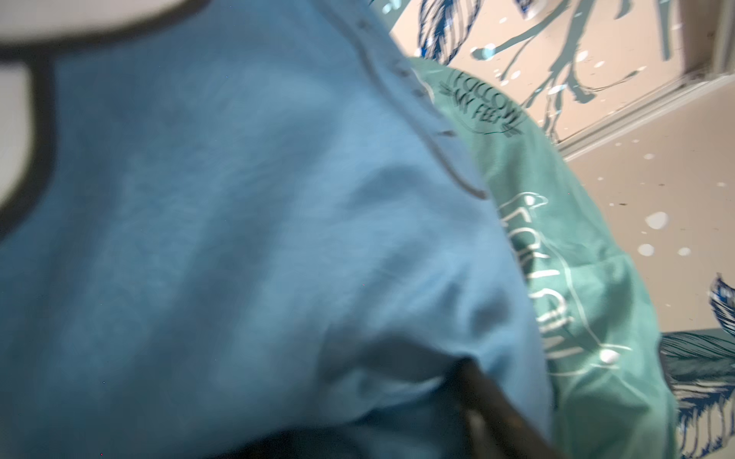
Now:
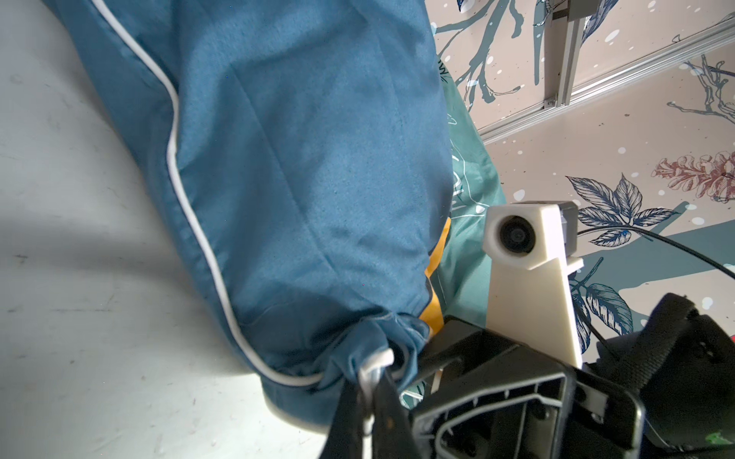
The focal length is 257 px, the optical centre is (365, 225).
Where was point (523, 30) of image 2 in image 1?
[636, 3]
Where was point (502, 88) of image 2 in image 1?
[606, 81]
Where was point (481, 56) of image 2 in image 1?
[567, 56]
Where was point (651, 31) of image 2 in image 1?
out of view
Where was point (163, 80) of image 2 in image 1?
out of view
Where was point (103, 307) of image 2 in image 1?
out of view
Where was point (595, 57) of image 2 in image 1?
out of view
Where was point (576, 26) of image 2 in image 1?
out of view
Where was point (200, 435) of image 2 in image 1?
out of view
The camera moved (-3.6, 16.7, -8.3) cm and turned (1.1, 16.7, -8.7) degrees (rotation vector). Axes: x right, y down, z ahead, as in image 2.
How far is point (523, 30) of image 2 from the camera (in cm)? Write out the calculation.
In image 1: (636, 3)
Lens distortion: small, but non-square pixels can throw off triangulation
Depth by eye ≈ 59.2 cm
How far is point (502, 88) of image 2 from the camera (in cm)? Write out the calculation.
In image 1: (606, 81)
Lens distortion: small, but non-square pixels can throw off triangulation
Depth by eye ≈ 72.6 cm
